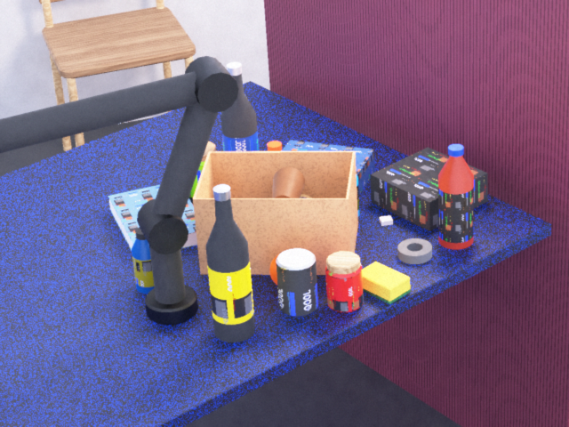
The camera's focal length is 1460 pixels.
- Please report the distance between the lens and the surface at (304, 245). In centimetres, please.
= 283
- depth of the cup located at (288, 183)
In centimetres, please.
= 288
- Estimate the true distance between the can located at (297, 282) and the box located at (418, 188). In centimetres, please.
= 44
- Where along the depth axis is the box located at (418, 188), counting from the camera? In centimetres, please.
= 300
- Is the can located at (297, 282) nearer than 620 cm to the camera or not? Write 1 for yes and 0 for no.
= 1
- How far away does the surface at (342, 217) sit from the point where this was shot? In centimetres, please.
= 279
